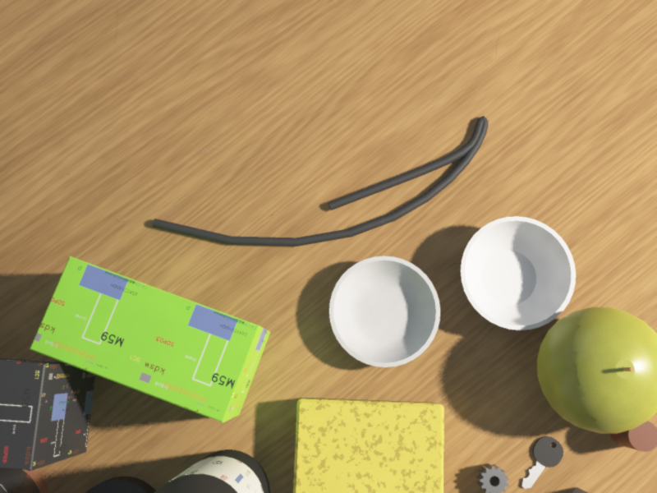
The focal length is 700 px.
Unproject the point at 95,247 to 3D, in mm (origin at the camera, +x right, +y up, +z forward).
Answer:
(-175, -1, 524)

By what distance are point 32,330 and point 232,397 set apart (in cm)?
18.2

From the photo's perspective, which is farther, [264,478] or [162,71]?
[162,71]

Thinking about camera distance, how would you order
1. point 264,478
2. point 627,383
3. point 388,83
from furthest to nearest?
point 388,83 > point 264,478 > point 627,383

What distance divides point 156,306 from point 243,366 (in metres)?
0.068

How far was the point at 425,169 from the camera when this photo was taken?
52.6 cm

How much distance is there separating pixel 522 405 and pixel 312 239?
194 millimetres

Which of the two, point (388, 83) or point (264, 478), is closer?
point (264, 478)

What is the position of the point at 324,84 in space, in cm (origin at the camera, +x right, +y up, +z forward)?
(-0.3, 12.7, 54.5)

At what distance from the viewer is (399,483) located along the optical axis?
0.468 m

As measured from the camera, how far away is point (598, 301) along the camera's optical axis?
51.4 centimetres

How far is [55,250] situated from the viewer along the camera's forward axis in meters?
0.524

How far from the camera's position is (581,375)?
0.436 meters

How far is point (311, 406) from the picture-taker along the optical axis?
477 millimetres

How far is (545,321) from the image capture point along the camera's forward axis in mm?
482

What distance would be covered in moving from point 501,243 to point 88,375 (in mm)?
313

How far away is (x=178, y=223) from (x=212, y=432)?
15.7cm

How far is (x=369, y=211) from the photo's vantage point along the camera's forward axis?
0.528 metres

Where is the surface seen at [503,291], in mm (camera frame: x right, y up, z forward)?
(129, -33, 512)

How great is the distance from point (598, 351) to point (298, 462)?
0.208 metres

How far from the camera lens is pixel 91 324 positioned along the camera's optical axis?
0.439 meters

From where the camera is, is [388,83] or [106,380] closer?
[106,380]

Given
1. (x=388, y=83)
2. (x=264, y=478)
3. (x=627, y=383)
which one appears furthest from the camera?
(x=388, y=83)
